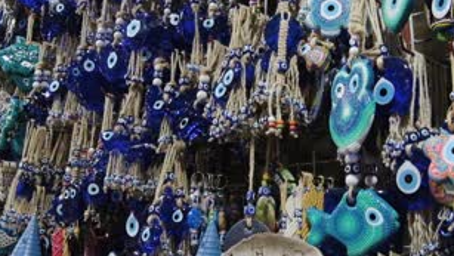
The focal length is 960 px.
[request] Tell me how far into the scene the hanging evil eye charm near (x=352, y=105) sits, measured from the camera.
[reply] 98.6 centimetres.
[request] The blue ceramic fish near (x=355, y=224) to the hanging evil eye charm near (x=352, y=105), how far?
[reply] Close to 12.0 centimetres.
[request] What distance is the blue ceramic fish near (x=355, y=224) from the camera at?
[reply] About 97.0 centimetres from the camera.
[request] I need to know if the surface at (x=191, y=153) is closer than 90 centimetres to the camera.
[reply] no
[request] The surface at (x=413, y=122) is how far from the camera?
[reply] I'd estimate 97.2 centimetres.
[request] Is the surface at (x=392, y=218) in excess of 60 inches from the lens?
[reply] no
